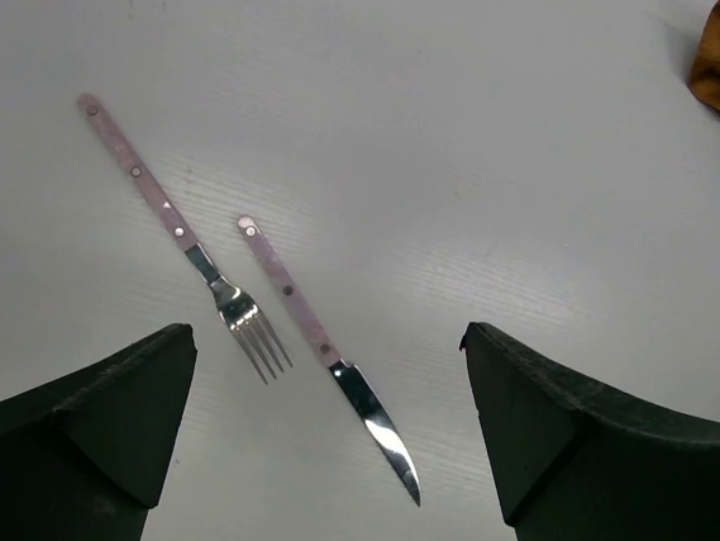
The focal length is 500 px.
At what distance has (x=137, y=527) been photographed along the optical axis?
0.108 m

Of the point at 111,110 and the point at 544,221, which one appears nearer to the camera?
the point at 111,110

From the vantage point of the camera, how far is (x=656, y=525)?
2.46 inches

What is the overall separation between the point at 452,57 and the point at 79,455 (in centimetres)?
34.3

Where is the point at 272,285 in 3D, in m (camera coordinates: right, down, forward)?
(-0.059, 0.010, 0.333)

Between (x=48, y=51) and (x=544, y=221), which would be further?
(x=544, y=221)

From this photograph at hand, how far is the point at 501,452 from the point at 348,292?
228mm

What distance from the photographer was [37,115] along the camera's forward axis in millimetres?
307

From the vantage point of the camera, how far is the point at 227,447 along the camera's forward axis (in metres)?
0.328

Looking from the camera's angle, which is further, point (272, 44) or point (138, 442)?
point (272, 44)

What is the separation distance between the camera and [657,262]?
380 millimetres

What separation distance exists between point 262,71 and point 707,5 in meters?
0.343

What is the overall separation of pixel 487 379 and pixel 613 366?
29.5 cm

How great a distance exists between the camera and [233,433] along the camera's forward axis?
32.9 centimetres

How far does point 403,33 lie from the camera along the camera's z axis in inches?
13.60

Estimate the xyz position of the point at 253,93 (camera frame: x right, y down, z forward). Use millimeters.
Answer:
(-71, -118, 329)

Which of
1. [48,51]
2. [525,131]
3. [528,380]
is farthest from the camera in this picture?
[525,131]

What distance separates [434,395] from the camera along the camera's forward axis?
1.158ft

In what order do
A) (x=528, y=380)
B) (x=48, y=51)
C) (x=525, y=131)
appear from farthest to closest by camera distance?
1. (x=525, y=131)
2. (x=48, y=51)
3. (x=528, y=380)

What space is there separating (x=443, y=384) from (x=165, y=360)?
0.855 ft

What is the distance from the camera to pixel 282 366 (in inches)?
13.19

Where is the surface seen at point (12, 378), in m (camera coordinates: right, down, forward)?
(-0.221, 0.068, 0.305)

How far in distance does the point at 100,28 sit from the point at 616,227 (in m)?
0.385
